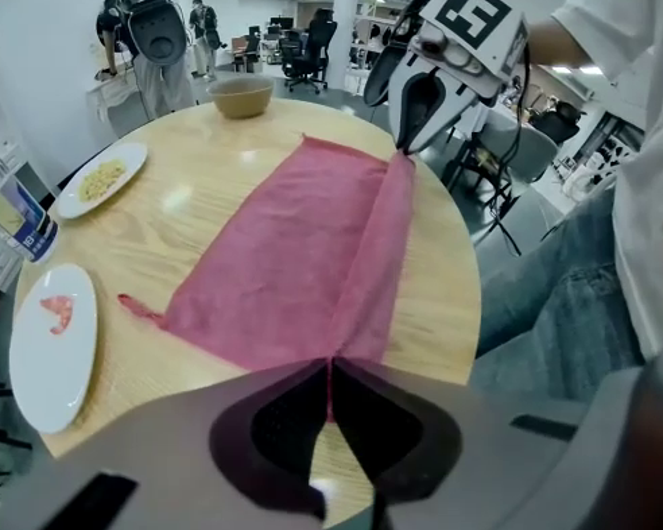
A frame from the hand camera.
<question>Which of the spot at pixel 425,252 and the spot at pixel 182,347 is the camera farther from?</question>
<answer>spot at pixel 425,252</answer>
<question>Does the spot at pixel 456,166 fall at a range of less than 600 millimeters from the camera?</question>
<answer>no</answer>
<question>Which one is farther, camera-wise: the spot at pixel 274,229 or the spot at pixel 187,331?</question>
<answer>spot at pixel 274,229</answer>
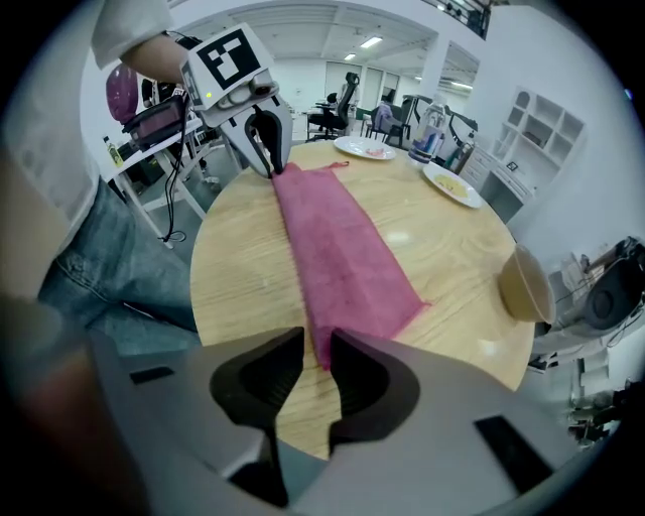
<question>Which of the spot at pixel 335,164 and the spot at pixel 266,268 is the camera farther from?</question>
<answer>spot at pixel 335,164</answer>
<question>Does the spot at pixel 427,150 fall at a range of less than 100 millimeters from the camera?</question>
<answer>no</answer>
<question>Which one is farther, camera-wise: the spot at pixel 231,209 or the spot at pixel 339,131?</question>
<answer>spot at pixel 339,131</answer>
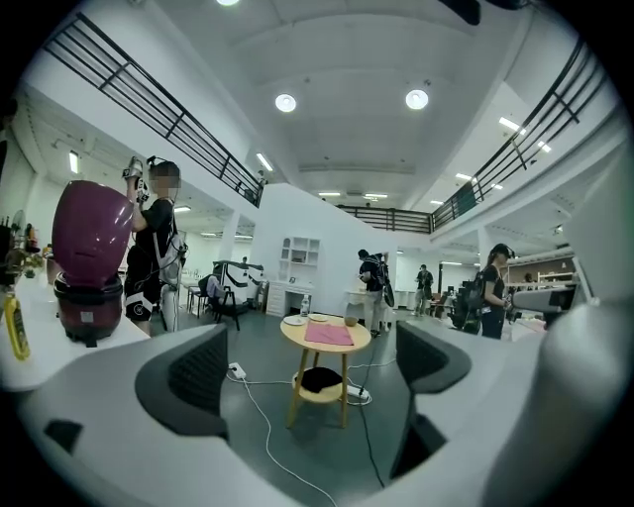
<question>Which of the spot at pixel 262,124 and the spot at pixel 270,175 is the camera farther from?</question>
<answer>spot at pixel 270,175</answer>
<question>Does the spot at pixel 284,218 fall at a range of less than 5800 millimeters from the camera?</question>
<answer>yes</answer>
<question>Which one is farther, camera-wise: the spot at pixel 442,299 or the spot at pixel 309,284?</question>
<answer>spot at pixel 442,299</answer>
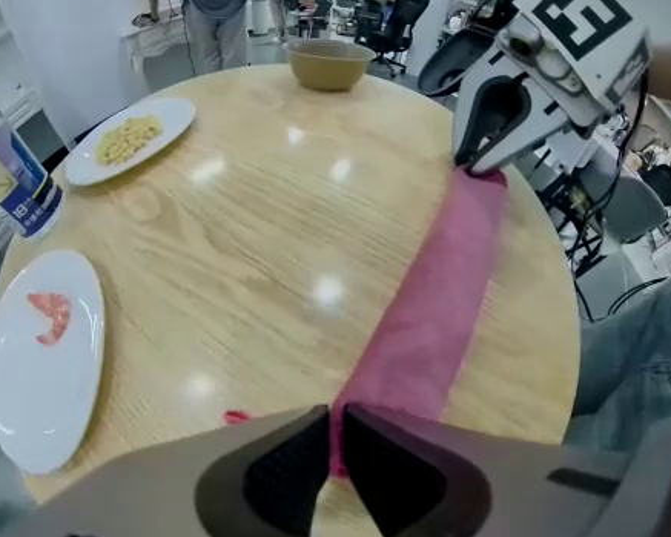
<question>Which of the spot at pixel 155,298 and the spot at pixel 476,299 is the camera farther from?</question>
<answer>spot at pixel 476,299</answer>
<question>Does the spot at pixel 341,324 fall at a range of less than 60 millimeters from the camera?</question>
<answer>no</answer>
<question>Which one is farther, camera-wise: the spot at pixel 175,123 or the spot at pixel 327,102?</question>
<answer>spot at pixel 327,102</answer>
